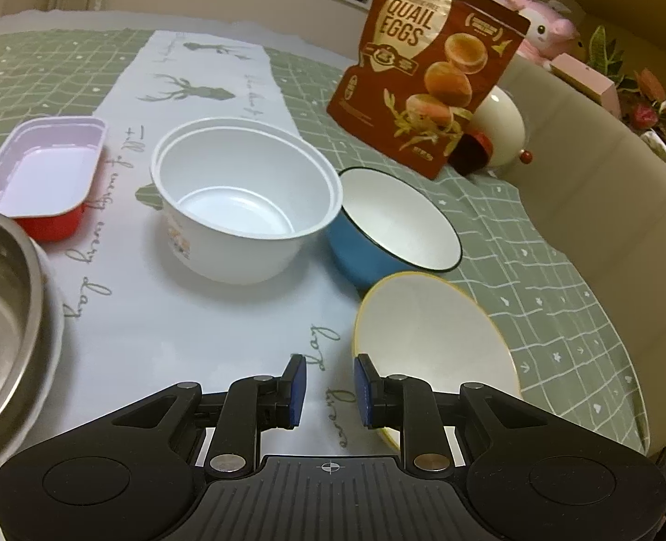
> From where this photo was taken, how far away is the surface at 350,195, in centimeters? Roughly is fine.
The surface at 350,195 sits about 34 cm away.
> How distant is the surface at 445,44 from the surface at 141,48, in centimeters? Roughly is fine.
Roughly 61 cm.
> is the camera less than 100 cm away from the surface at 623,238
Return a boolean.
true
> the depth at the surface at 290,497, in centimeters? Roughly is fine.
5 cm, roughly.
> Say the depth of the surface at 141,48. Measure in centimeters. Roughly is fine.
Around 55 cm.
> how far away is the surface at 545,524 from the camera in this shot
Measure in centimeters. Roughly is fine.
4 cm.
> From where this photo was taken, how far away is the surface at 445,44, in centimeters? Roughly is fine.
About 48 cm from the camera.
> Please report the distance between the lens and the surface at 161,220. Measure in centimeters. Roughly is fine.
I'd estimate 28 cm.
